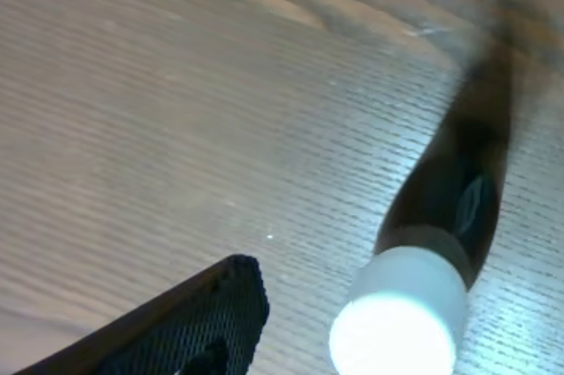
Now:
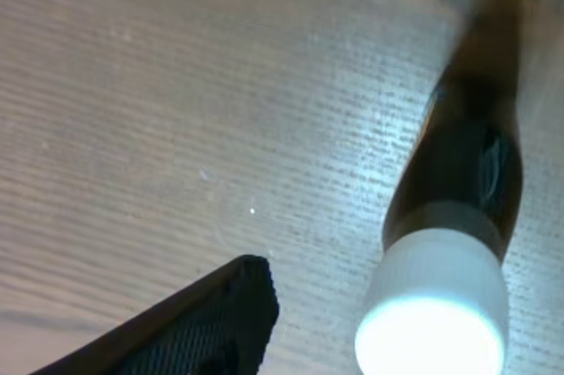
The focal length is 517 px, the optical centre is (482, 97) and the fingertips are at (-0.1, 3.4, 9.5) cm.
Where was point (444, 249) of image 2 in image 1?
[413, 263]
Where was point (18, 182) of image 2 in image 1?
[72, 201]
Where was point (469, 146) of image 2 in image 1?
[452, 180]
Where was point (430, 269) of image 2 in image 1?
[399, 279]
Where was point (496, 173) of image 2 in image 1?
[475, 206]
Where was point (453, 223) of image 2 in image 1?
[426, 244]
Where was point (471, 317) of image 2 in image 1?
[429, 321]
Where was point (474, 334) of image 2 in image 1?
[431, 337]
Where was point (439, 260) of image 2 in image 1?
[408, 272]
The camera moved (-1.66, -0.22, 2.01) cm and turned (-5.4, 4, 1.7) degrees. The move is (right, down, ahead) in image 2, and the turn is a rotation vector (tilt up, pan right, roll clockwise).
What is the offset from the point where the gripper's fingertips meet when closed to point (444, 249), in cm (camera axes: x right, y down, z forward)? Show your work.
Match in image 1: (413, 263)
Lens distortion: small
Without the rotation = (413, 263) rotated by (5.4, -4, -1.7) degrees = (382, 215)
Disparity in x = 382 − 444 = -62 px
Pixels from centre = 382 − 482 = -100 px
Depth = (focal length × move right − pixels from centre × move ahead) / disparity = (517 × (-1.66) − (-100) × 2.01) / (-62) = (-858.22 − (-201)) / (-62) = -657.22 / (-62) = 10.6 cm
Right of the camera = (x − centre x) × depth / focal length = (444 − 482) × 10.6 / 517 = -0.8 cm
Down from the camera = (y − centre y) × depth / focal length = (249 − 97) × 10.6 / 517 = 3.1 cm
From the fingertips = (right, down, depth) − fingertips = (-0.8, 3.1, 10.6) − (-0.1, 3.4, 9.5) = (-0.7, -0.3, 1.1) cm
Is that point where the fingertips would close? maybe
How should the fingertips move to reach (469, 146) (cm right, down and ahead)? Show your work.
Match in image 1: (452, 180)
Lens distortion: small
Without the rotation = (452, 180) rotated by (5.4, -4, -1.7) degrees = (418, 132)
Disparity in x = 418 − 469 = -51 px
Pixels from centre = 418 − 482 = -64 px
Depth = (focal length × move right − pixels from centre × move ahead) / disparity = (517 × (-1.66) − (-64) × 2.01) / (-51) = (-858.22 − (-128.64)) / (-51) = -729.58 / (-51) = 14.3 cm
Right of the camera = (x − centre x) × depth / focal length = (469 − 482) × 14.3 / 517 = -0.4 cm
Down from the camera = (y − centre y) × depth / focal length = (146 − 97) × 14.3 / 517 = 1.4 cm
From the fingertips = (right, down, depth) − fingertips = (-0.4, 1.4, 14.3) − (-0.1, 3.4, 9.5) = (-0.3, -2.0, 4.8) cm
Is that point where the fingertips would close? no
